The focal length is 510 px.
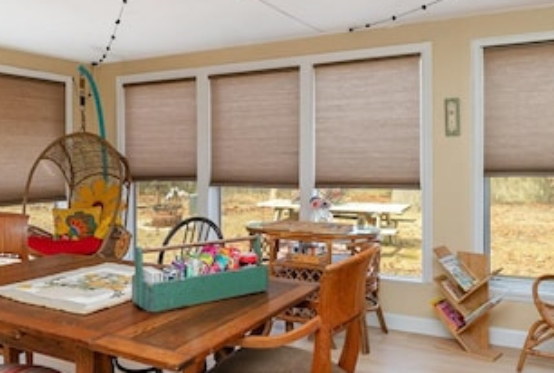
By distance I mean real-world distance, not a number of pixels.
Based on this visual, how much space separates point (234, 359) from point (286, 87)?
2814 mm

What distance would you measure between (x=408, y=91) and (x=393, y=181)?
28.2 inches

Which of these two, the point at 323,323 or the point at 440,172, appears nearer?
the point at 323,323

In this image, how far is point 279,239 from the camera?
376cm

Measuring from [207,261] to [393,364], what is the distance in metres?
1.97

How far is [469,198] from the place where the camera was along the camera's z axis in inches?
150

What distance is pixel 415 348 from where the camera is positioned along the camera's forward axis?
12.2ft

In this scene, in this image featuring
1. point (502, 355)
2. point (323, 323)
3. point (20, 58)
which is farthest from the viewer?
point (20, 58)

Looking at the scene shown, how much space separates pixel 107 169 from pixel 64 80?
49.2 inches

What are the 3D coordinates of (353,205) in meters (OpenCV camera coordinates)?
(0.64, 0.15, 4.31)

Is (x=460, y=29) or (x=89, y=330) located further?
(x=460, y=29)

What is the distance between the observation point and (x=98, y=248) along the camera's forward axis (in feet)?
12.6

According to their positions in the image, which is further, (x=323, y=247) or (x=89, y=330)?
(x=323, y=247)

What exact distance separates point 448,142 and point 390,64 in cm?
76

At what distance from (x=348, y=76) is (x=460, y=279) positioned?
179 centimetres

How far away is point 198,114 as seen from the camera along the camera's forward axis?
4790mm

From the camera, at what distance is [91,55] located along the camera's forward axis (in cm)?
486

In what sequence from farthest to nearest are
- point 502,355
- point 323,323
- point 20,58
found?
point 20,58
point 502,355
point 323,323

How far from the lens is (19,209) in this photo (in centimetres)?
484

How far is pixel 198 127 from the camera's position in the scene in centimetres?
480

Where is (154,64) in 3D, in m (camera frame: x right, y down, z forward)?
(-1.23, -1.23, 5.00)

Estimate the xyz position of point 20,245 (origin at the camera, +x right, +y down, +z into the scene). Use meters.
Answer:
(-1.61, 0.36, 3.15)

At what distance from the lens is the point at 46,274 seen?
237cm
